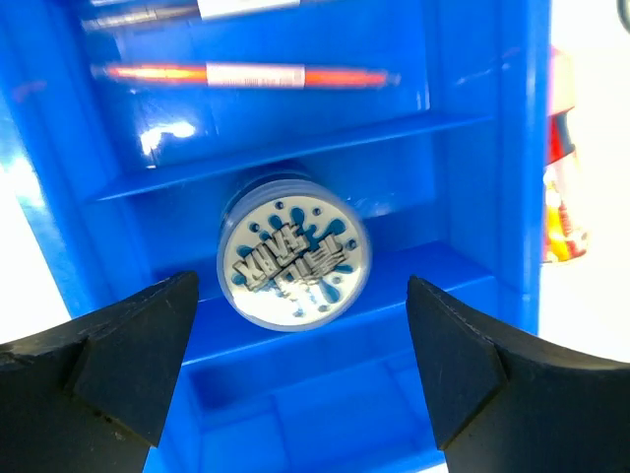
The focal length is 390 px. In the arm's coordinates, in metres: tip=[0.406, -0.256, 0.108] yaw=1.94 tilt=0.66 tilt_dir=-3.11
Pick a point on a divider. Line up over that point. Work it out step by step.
Divider: at (295, 148)
Spot straight below the gripper: (292, 271)
Offset right in the image ~ 0.010 m
Offset up in the image ~ 0.049 m
Image right, in the arm's axes = (cos(yaw), sin(yaw)) = (cos(1.94), sin(1.94)) = (-0.361, 0.933)
Image up, in the arm's axes = (-sin(yaw), cos(yaw)) = (-0.933, -0.361)
Move = offset right * image right + offset up * image up = 0.010 * (-0.361, 0.933) + 0.049 * (-0.933, -0.361) = (-0.049, -0.008) m
Goal = tip + move = (0.406, -0.256) + (-0.049, -0.008) = (0.357, -0.264) m
Distance to move = sqrt((-0.049)**2 + (-0.008)**2) = 0.050 m
Lined up to begin with (within 0.02 m)? 0.050 >= 0.02, so no
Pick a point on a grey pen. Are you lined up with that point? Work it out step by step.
Grey pen: at (148, 14)
Spot straight below the gripper: (292, 271)
Offset right in the image ~ -0.056 m
Offset up in the image ~ 0.110 m
Image right, in the arm's axes = (cos(yaw), sin(yaw)) = (cos(1.94), sin(1.94)) = (-0.361, 0.933)
Image up, in the arm's axes = (-sin(yaw), cos(yaw)) = (-0.933, -0.361)
Move = offset right * image right + offset up * image up = -0.056 * (-0.361, 0.933) + 0.110 * (-0.933, -0.361) = (-0.082, -0.092) m
Goal = tip + move = (0.406, -0.256) + (-0.082, -0.092) = (0.324, -0.348) m
Distance to move = sqrt((-0.082)**2 + (-0.092)**2) = 0.123 m
Lined up (within 0.02 m)? 0.123 >= 0.02, so no
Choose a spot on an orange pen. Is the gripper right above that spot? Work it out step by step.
Orange pen: at (246, 75)
Spot straight below the gripper: (292, 271)
Offset right in the image ~ -0.011 m
Offset up in the image ~ 0.083 m
Image right, in the arm's axes = (cos(yaw), sin(yaw)) = (cos(1.94), sin(1.94)) = (-0.361, 0.933)
Image up, in the arm's axes = (-sin(yaw), cos(yaw)) = (-0.933, -0.361)
Move = offset right * image right + offset up * image up = -0.011 * (-0.361, 0.933) + 0.083 * (-0.933, -0.361) = (-0.073, -0.040) m
Goal = tip + move = (0.406, -0.256) + (-0.073, -0.040) = (0.333, -0.296) m
Distance to move = sqrt((-0.073)**2 + (-0.040)**2) = 0.083 m
Lined up (within 0.02 m)? 0.083 >= 0.02, so no
